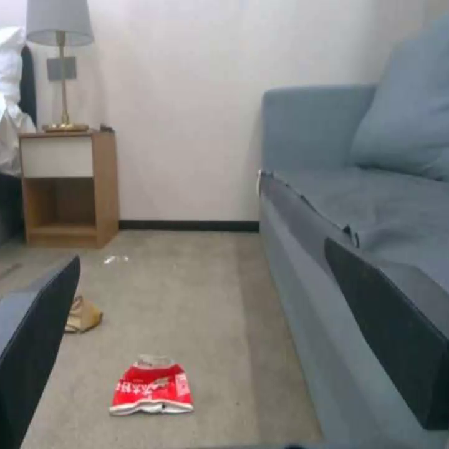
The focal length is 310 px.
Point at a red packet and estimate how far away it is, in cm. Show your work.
Pixel: (151, 385)
Opposite edges: (116, 385), (188, 383)
Size in the image = sqrt((188 - 116)^2 + (385 - 383)^2) = 72 px
Physical size ≈ 15.5 cm
Distance from the camera = focal length * physical size / size in the image = 310 * 15.5 / 72 = 66.7 cm
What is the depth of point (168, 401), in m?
0.619
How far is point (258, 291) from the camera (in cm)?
109.3
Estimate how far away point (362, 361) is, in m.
0.345
